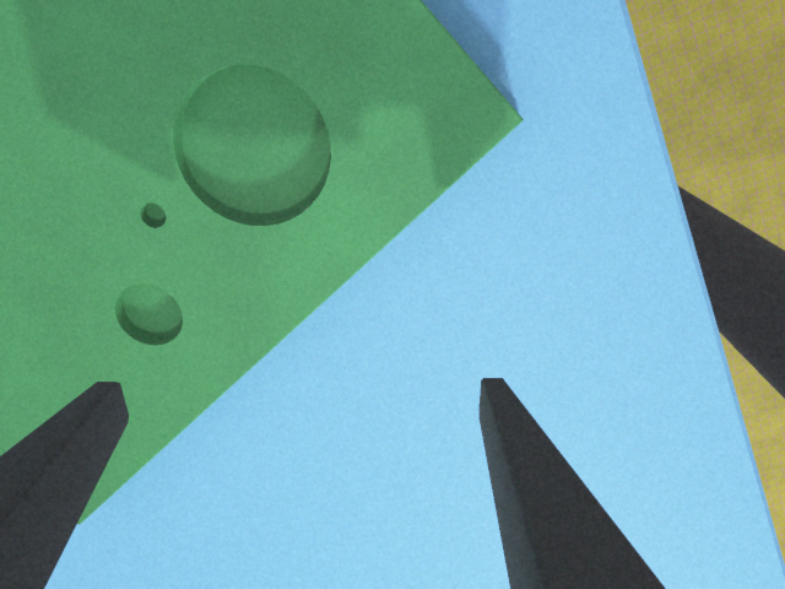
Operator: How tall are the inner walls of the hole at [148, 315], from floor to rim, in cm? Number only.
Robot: 0.6
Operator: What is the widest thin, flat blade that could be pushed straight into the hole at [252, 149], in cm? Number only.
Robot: 4.4
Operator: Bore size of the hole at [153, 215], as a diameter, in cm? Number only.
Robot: 0.8
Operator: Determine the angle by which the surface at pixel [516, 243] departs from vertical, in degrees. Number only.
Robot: 90
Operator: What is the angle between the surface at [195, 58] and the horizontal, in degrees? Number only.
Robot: 0
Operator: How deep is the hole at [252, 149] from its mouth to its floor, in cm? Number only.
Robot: 0.6
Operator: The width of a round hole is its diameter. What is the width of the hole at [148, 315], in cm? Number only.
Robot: 2.2
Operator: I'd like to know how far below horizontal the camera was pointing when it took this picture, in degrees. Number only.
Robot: 66
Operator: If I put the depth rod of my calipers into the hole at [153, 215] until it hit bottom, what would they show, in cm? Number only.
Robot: 0.4
